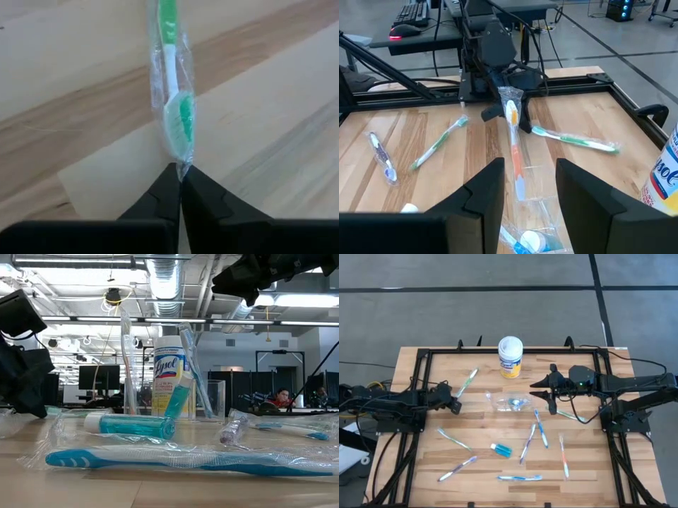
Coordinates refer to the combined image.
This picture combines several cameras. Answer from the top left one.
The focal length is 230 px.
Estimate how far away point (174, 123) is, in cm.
11.1
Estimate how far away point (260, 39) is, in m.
0.14
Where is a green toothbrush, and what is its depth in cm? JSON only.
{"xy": [173, 77], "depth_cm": 12.1}
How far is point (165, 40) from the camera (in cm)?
12.7
